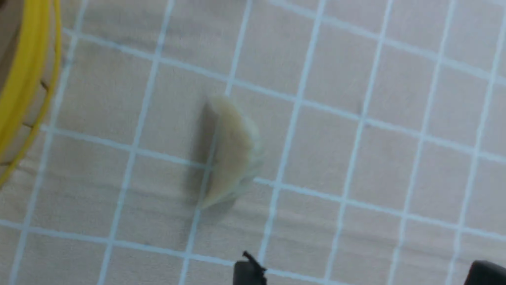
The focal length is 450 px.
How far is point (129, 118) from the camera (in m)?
0.230
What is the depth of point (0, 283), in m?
0.214
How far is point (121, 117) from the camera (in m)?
0.229
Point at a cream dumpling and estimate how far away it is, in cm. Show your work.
Pixel: (231, 151)
Opposite edges: (231, 199), (238, 108)
Size in the image = √((238 − 231)² + (199 − 108)²) = 91 px
Real size ≈ 5.0 cm
Distance = focal length × real size / size in the image = 450 × 5.0 / 91 = 24.7 cm
